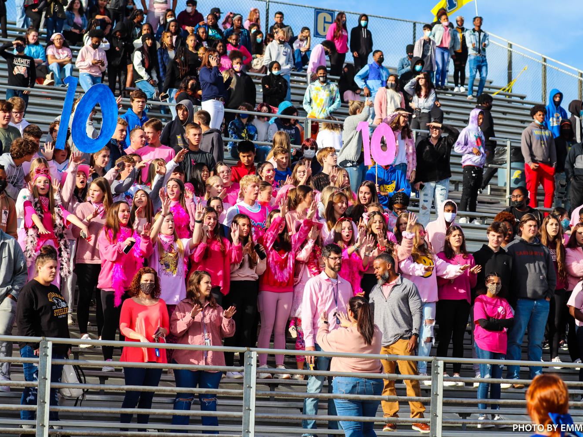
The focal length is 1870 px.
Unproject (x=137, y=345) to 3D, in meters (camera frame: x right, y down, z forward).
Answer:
(-1.14, 0.94, 13.81)

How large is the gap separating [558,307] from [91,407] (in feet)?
29.3

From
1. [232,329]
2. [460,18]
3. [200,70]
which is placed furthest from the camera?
[460,18]

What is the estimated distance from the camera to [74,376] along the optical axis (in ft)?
49.6

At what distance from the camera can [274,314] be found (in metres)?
18.9

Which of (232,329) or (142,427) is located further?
(232,329)

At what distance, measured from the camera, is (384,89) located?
2816 centimetres

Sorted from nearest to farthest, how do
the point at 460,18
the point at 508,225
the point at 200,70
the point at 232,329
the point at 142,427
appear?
1. the point at 142,427
2. the point at 232,329
3. the point at 508,225
4. the point at 200,70
5. the point at 460,18

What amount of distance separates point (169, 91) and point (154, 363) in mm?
16379

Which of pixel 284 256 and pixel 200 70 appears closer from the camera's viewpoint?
pixel 284 256

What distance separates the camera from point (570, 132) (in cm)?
3101

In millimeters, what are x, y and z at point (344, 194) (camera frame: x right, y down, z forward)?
(590, -266, 20704)

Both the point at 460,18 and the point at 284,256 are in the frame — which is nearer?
the point at 284,256

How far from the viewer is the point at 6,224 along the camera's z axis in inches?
732

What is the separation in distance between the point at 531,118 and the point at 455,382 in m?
20.3

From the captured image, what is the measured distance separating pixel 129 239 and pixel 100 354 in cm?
144

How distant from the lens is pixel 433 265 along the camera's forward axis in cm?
1949

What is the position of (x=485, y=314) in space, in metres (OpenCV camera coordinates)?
(1.98, 0.98, 19.10)

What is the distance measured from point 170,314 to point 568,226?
27.2 feet

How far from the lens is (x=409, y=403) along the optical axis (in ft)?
59.8

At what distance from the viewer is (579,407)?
58.2 ft

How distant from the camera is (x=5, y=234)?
17214 mm

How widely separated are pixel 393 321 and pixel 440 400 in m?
2.89
